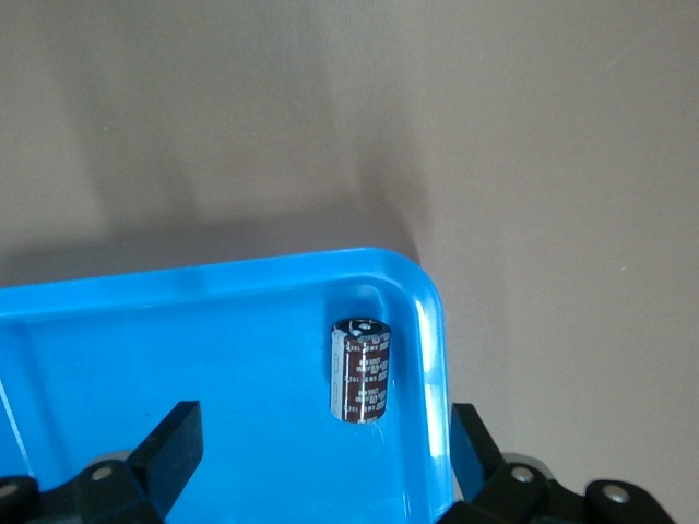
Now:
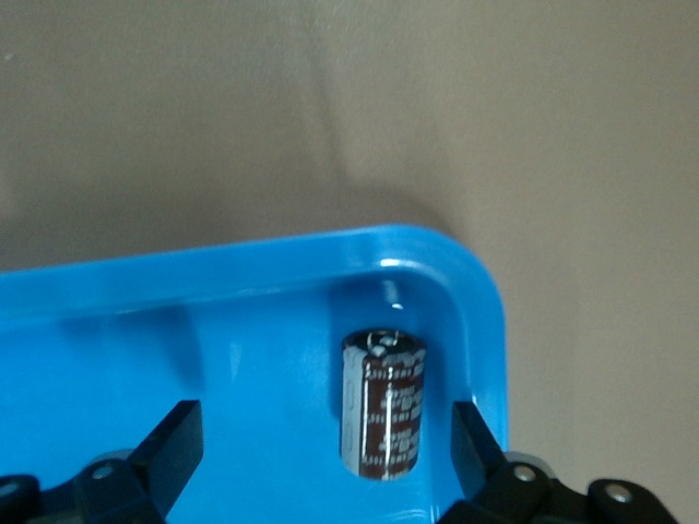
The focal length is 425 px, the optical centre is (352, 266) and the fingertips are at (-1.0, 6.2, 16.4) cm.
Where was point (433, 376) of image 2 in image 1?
[397, 353]
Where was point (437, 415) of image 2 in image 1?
[400, 381]
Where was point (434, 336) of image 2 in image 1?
[397, 324]
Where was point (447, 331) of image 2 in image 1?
[405, 320]
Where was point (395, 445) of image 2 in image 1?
[367, 399]
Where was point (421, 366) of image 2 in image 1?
[385, 343]
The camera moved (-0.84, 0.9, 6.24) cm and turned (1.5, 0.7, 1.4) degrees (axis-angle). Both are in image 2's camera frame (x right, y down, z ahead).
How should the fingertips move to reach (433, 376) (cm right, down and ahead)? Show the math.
Same point in image 1: (397, 353)
Lens distortion: small
Corrected for the turn = (397, 353) rotated by (-1.5, -0.7, -1.4) degrees = (394, 363)
Shift in x = 394 - 433 = -39 px
Pixels from centre = 394 - 352 = 42 px
Depth = (focal length * move right - pixels from centre * move ahead) / shift = (425 * (-0.84) - 42 * 6.24) / (-39) = (-357 - 262.08) / (-39) = -619.08 / (-39) = 15.9 cm
Right of the camera = (x - centre x) * depth / focal length = (433 - 352) * 15.9 / 425 = 3.0 cm
Down from the camera = (y - centre y) * depth / focal length = (376 - 266) * 15.9 / 425 = 4.1 cm
Offset = (right, down, depth) - fingertips = (3.0, 4.1, 15.9) - (-1.0, 6.2, 16.4) = (4.0, -2.1, -0.5) cm
Between the fingers? no
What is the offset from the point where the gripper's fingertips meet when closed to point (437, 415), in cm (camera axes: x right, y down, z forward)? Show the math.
Same point in image 1: (400, 381)
Lens distortion: small
Corrected for the turn = (400, 381) rotated by (-1.5, -0.7, -1.4) degrees = (398, 392)
Shift in x = 398 - 437 = -39 px
Pixels from centre = 398 - 352 = 46 px
Depth = (focal length * move right - pixels from centre * move ahead) / shift = (425 * (-0.84) - 46 * 6.24) / (-39) = (-357 - 287.04) / (-39) = -644.04 / (-39) = 16.5 cm
Right of the camera = (x - centre x) * depth / focal length = (437 - 352) * 16.5 / 425 = 3.3 cm
Down from the camera = (y - centre y) * depth / focal length = (415 - 266) * 16.5 / 425 = 5.8 cm
Offset = (right, down, depth) - fingertips = (3.3, 5.8, 16.5) - (-1.0, 6.2, 16.4) = (4.3, -0.4, 0.1) cm
Between the fingers? maybe
